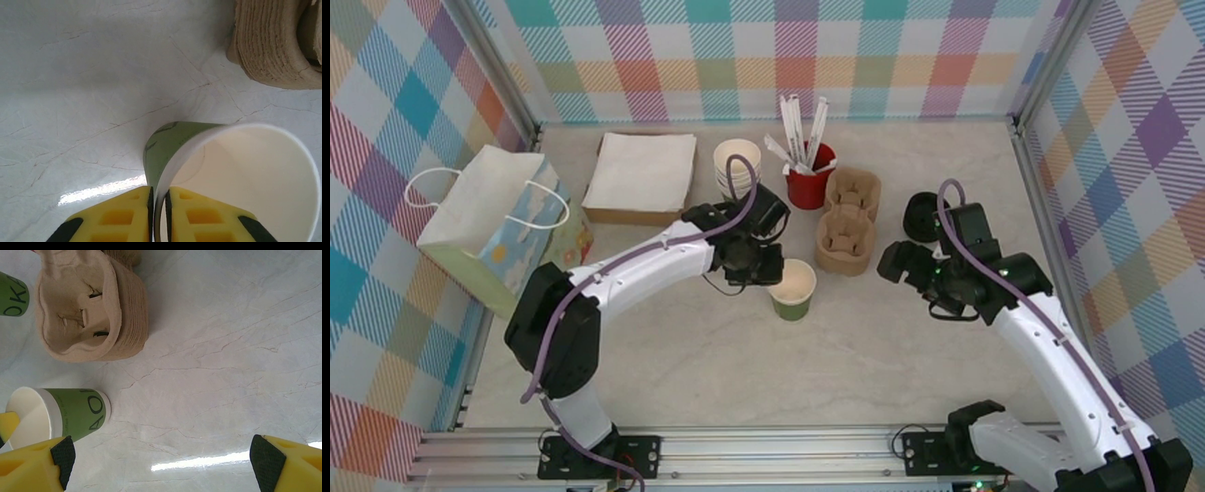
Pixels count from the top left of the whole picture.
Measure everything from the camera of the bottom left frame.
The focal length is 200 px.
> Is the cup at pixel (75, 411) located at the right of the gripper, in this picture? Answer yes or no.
no
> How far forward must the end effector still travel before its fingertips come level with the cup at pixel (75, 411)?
4.7 inches
